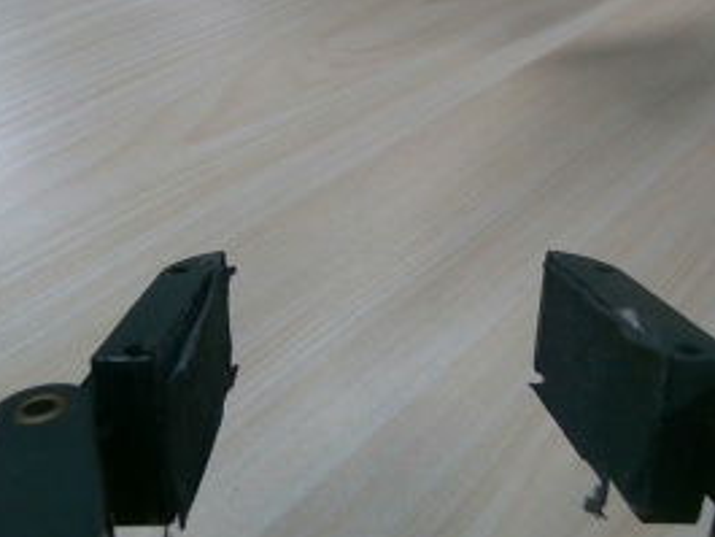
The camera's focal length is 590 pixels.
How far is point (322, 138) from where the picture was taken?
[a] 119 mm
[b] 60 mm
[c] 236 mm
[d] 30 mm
[c]
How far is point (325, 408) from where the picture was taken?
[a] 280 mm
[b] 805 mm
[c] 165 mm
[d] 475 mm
[c]
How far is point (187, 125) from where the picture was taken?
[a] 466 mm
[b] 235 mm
[b]
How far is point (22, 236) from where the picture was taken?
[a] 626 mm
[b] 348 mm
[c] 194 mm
[c]
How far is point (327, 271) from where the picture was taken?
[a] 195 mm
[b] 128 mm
[a]
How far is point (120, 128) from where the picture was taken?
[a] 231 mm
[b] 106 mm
[a]
